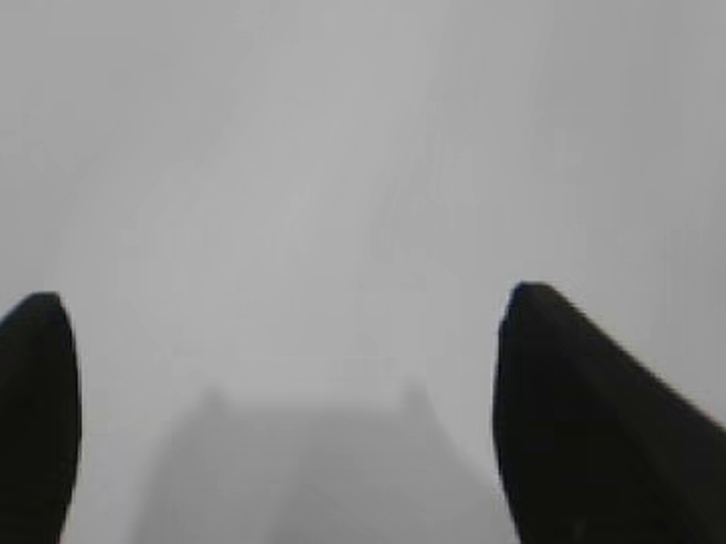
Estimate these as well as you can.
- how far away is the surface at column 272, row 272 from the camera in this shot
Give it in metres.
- 0.313 metres
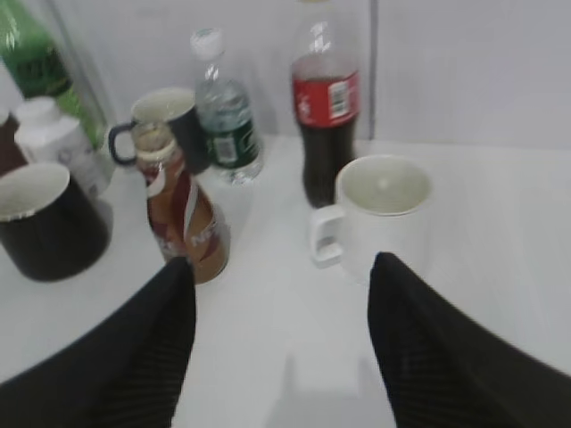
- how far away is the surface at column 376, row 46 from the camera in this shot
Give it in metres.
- 0.467 metres
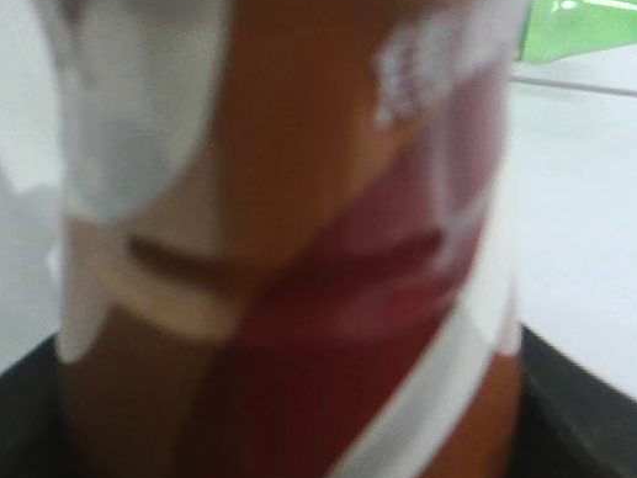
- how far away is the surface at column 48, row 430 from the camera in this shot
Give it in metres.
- 0.071 metres
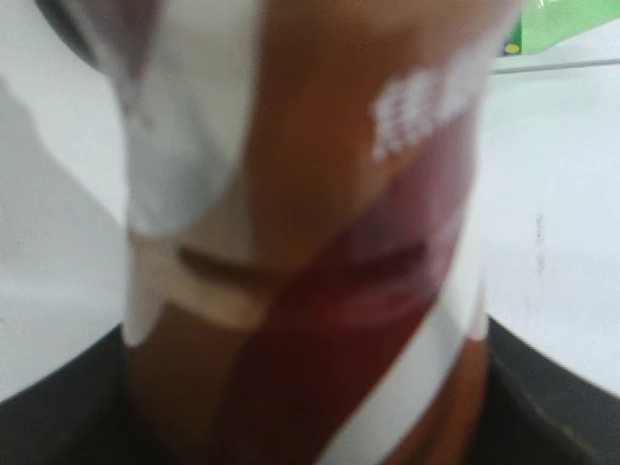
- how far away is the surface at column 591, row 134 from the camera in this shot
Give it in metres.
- 0.334 metres
